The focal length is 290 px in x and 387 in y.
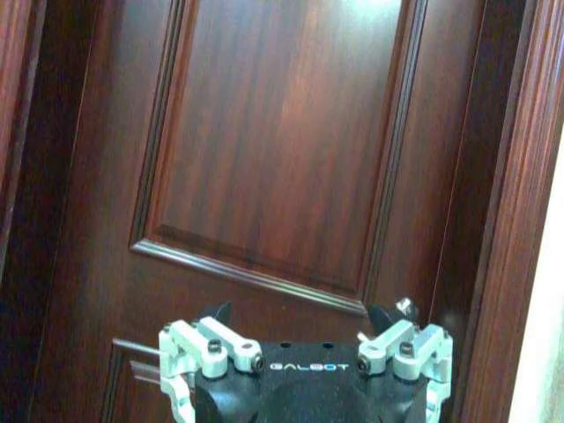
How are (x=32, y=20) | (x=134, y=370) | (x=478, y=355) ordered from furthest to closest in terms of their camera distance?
(x=134, y=370), (x=478, y=355), (x=32, y=20)

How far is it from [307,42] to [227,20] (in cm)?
13.9

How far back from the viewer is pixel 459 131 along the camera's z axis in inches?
20.53

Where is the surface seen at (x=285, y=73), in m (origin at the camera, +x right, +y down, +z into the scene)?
(-0.002, -0.184, 0.499)

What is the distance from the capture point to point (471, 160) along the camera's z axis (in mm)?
487

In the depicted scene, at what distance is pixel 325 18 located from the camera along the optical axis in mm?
504

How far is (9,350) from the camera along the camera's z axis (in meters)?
0.40

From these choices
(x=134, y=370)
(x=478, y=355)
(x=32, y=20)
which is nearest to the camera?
(x=32, y=20)

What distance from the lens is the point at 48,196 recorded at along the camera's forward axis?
1.387 ft

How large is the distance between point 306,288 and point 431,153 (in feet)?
0.95

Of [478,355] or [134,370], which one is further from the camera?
[134,370]

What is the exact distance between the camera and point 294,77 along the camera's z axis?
19.68 inches

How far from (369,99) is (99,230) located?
1.609 feet

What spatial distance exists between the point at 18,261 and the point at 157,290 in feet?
0.59

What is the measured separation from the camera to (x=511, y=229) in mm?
420

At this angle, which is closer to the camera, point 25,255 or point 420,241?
point 25,255

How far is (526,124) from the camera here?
42.2 centimetres

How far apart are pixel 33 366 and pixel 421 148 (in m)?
0.70

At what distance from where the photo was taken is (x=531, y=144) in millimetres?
421

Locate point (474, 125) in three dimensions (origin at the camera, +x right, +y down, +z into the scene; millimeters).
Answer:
(324, -116, 494)

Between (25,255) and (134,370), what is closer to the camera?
(25,255)

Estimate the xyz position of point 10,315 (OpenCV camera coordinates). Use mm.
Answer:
(-384, 105, 395)

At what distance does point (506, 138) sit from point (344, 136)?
24.4 cm
